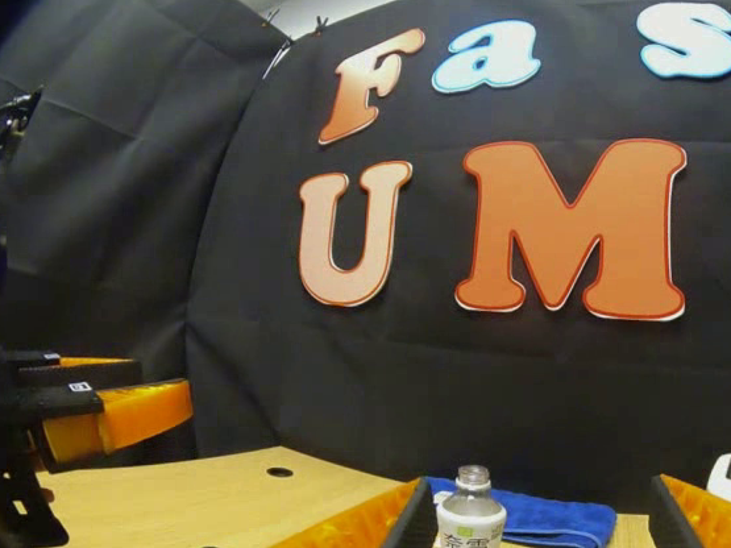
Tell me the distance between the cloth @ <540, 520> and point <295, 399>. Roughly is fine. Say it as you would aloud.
five hundred eighty-nine millimetres
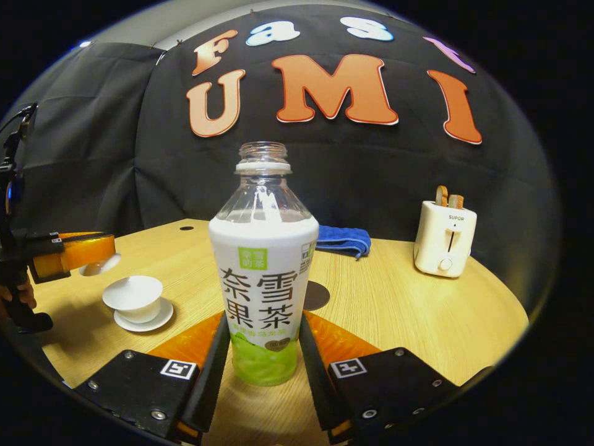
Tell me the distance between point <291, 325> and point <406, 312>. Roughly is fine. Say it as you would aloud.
two hundred twenty-six millimetres
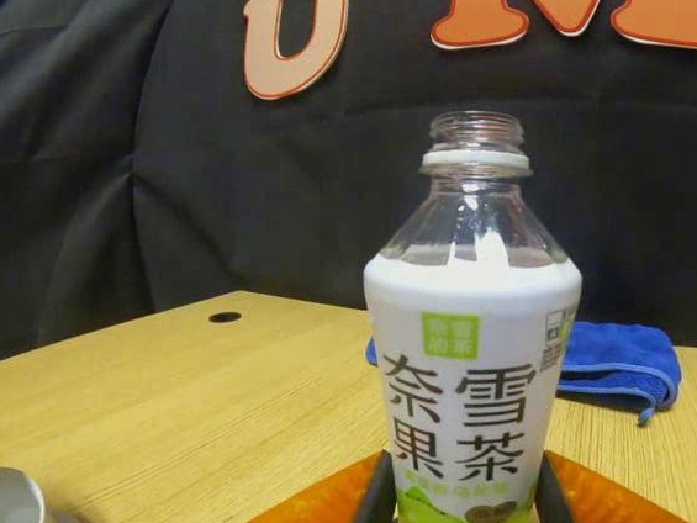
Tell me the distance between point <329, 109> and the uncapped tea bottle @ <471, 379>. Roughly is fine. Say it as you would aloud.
five hundred twenty-two millimetres
